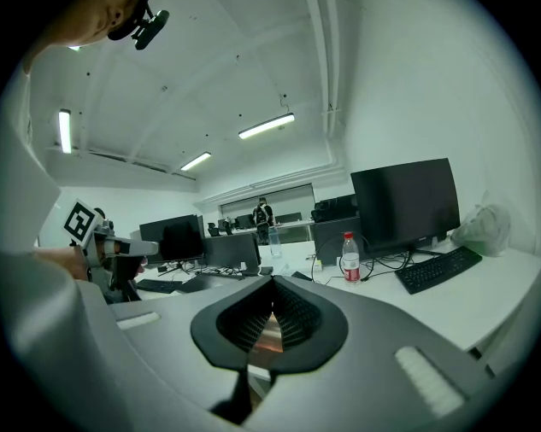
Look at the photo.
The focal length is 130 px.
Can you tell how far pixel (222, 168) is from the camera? 4.34 m
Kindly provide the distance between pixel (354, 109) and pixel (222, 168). 4.23 m
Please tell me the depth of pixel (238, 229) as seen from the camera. 4.46 m
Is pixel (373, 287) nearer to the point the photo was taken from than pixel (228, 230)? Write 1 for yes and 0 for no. 1
